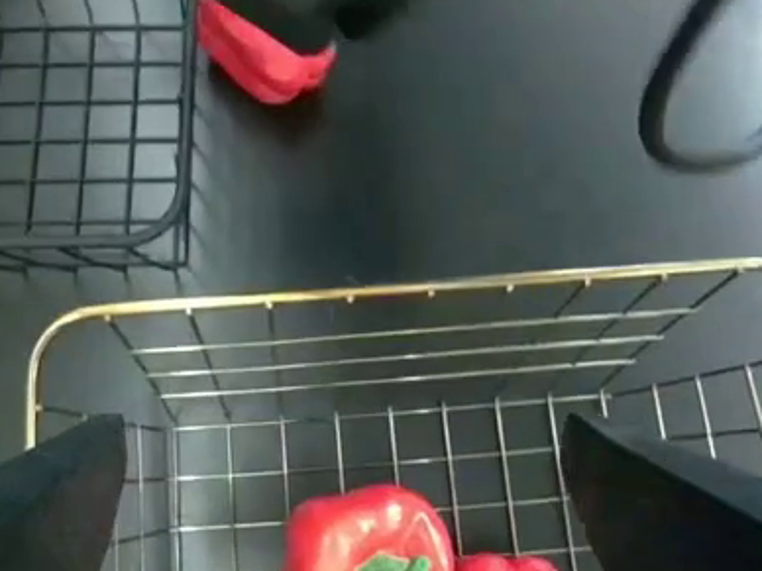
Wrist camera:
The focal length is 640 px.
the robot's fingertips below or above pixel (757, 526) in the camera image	above
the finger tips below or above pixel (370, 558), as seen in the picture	above
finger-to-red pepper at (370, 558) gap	15.9 cm
